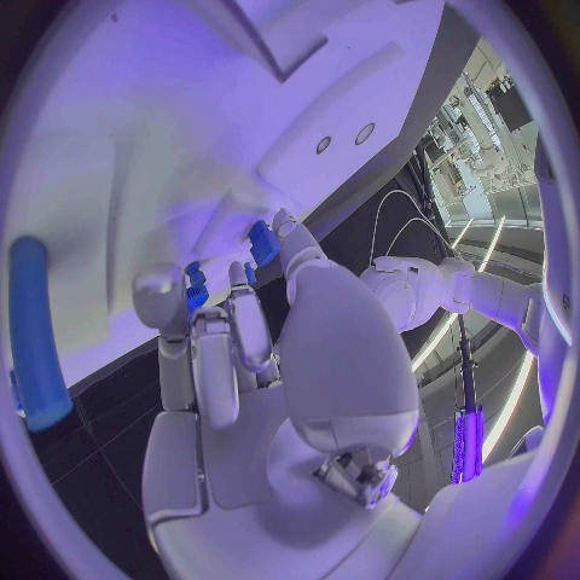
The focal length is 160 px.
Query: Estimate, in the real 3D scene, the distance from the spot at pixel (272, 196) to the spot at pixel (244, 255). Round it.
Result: I get 9 centimetres.
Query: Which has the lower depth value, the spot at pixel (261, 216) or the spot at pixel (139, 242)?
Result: Going with the spot at pixel (139, 242).
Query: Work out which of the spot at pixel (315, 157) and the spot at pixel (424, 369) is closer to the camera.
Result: The nearer one is the spot at pixel (315, 157).
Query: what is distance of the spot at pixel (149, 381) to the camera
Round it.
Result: I'd say 50 centimetres.
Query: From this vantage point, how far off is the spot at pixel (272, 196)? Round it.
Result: Maybe 12 centimetres.
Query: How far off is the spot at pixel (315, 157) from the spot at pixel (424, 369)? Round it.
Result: Close to 338 centimetres.
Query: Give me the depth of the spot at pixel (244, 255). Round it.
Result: Its depth is about 20 centimetres.
